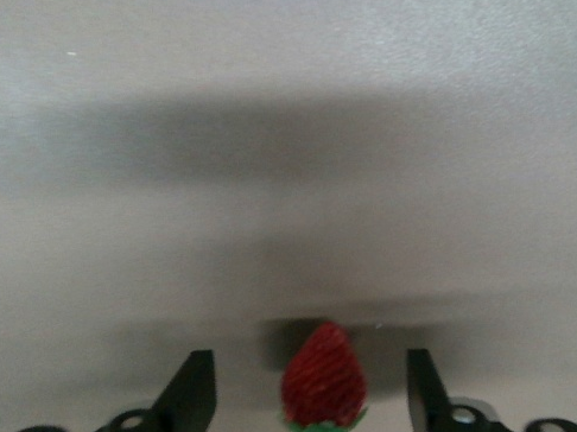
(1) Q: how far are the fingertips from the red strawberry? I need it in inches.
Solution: 0.6 inches
